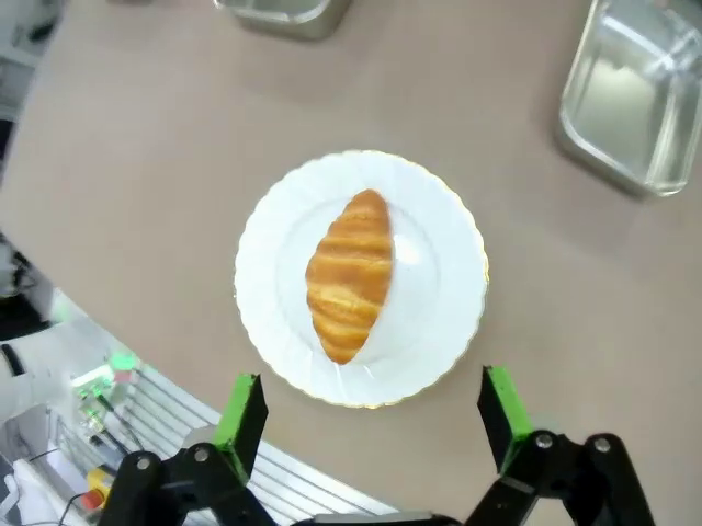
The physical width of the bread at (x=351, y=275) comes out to three inches.
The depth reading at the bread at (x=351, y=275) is twelve inches.
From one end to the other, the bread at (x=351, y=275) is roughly five inches.
